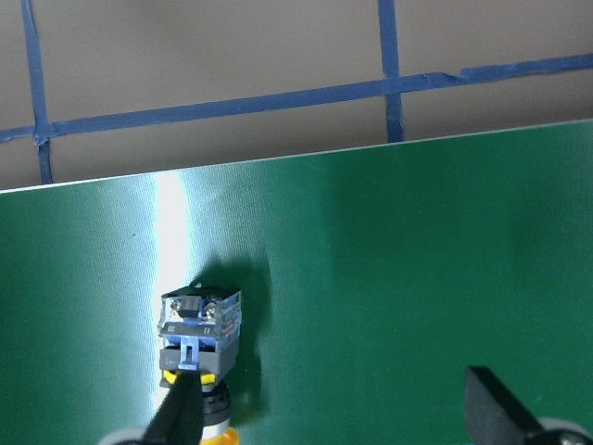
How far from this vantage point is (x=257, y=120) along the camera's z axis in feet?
0.929

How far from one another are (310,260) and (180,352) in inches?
2.97

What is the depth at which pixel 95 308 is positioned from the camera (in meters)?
0.231

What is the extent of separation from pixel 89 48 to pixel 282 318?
228 mm

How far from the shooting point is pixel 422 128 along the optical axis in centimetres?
27.0

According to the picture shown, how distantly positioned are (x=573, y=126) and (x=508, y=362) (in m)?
0.114

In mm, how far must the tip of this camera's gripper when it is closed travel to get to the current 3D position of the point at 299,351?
59

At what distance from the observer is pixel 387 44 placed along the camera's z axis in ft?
0.880

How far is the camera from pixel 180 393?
0.128m

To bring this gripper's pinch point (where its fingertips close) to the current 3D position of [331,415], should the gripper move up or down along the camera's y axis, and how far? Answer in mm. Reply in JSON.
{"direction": "down", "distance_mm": 39}

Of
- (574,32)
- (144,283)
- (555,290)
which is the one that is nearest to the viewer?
(555,290)

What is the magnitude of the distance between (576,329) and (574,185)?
0.067m

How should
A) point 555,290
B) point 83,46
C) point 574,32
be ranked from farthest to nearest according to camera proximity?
point 83,46 → point 574,32 → point 555,290

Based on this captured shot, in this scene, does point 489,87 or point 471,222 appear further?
point 489,87

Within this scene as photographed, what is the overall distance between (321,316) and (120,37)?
22.9 centimetres

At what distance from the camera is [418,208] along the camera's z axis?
208 millimetres

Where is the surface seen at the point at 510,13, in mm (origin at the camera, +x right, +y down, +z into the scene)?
(127, -126, 257)

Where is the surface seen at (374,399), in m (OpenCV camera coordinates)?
(0.038, 0.087, 0.213)

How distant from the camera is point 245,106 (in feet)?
0.930

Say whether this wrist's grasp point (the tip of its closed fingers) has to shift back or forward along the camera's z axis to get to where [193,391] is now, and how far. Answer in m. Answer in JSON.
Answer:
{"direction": "back", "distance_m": 0.027}

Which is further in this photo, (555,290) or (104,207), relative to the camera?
(104,207)

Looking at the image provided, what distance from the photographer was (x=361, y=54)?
0.271 metres

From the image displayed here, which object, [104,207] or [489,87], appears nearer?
[104,207]

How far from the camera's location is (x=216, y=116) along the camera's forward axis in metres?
0.286

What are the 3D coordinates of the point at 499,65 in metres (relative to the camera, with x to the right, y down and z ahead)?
(0.122, -0.095, 0.261)

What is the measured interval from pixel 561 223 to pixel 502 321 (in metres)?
0.053

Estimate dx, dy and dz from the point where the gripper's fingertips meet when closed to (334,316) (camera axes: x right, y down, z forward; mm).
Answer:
(6, -11, 54)
